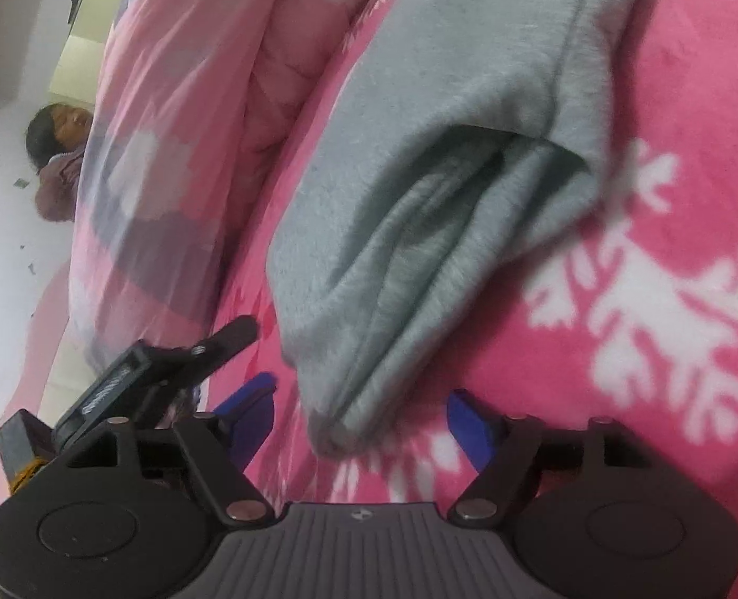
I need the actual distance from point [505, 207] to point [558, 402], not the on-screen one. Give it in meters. Roughly 0.064 m
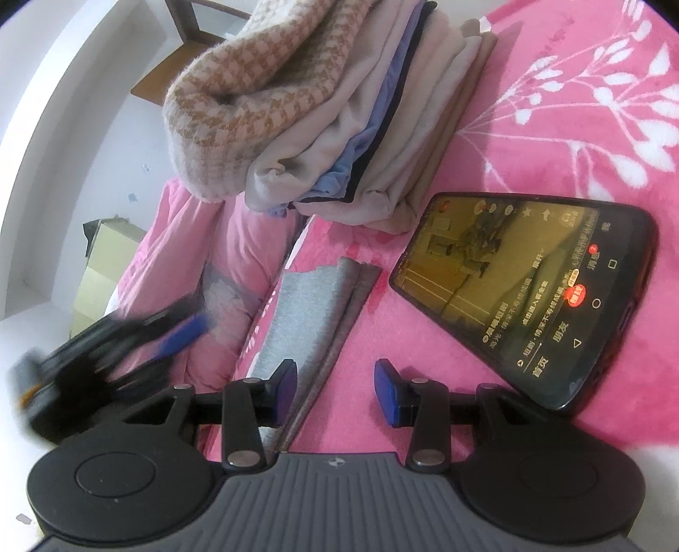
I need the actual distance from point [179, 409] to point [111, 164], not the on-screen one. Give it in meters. Roughly 2.895 m
